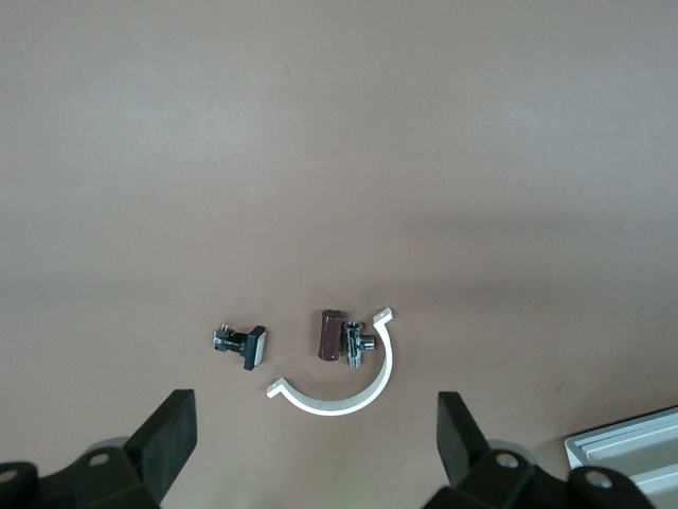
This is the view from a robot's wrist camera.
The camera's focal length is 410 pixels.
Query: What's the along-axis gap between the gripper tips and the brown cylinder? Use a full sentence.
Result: For the fingertips to be even with the brown cylinder, the arm must advance 14 inches.
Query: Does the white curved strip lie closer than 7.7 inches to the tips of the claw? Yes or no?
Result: no
